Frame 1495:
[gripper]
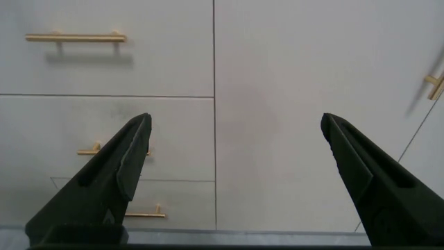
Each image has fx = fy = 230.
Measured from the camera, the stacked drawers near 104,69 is 15.0 in away.
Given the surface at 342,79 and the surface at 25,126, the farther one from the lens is the surface at 25,126.
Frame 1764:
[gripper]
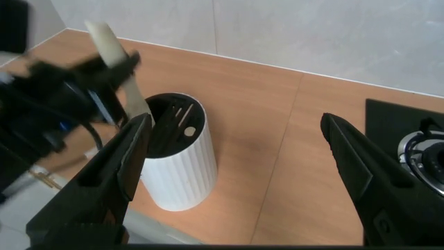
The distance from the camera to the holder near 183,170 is 15.1 in.
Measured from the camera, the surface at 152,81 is 31.9 in away.
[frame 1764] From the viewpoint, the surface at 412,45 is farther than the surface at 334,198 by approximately 3.1 in.
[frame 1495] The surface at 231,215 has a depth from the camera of 24.6 in.
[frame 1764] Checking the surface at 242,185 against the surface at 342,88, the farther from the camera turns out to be the surface at 342,88.
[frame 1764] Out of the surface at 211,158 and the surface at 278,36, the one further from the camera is the surface at 278,36.
